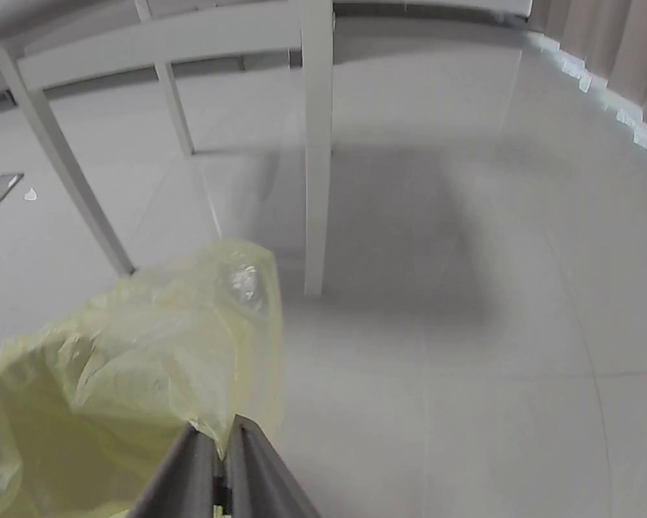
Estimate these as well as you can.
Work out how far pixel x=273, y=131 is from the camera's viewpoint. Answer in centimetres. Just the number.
81.3

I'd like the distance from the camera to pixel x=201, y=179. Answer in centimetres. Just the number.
68.8

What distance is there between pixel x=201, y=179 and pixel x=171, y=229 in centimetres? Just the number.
15.8

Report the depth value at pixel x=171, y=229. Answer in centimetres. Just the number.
58.8

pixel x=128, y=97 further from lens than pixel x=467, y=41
no

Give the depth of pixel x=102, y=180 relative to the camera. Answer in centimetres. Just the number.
68.9

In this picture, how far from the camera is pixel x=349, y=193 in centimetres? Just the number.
66.8

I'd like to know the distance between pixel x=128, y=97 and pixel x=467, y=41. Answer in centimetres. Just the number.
149.0

